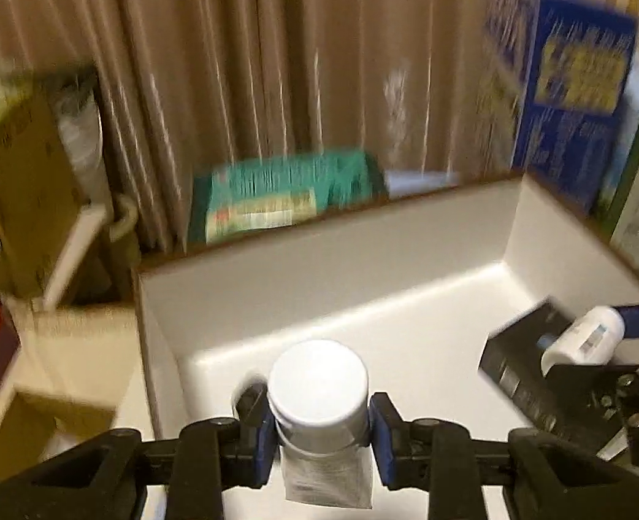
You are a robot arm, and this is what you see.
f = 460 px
> Does the camera see the spot at pixel (98, 142) from a shorter distance than the teal package @ (283, 193)?
A) Yes
B) No
B
> Give the depth of the blue-and-white tube @ (585, 340) relative to the camera.
A) 4 centimeters
B) 9 centimeters
C) 38 centimeters
D) 19 centimeters
D
> How far back from the lens is the spot at pixel (436, 61)?
A) 119 centimeters
B) 259 centimeters
A
> Guess how far the spot at pixel (94, 170) is from the lens.
A) 122 centimeters
B) 63 centimeters
A
> Which one is farther, camera-wise: the spot at pixel (494, 123) or the spot at pixel (637, 155)?
A) the spot at pixel (494, 123)
B) the spot at pixel (637, 155)
A
> For this image, determine the depth of the spot at pixel (327, 115).
A) 131 centimeters
B) 282 centimeters
C) 608 centimeters
D) 1310 centimeters
A
> Compute the norm of the vector from the spot at pixel (98, 142) to the blue-and-white tube @ (585, 340).
A) 338 centimeters
B) 133 centimeters
C) 212 centimeters
D) 538 centimeters
B
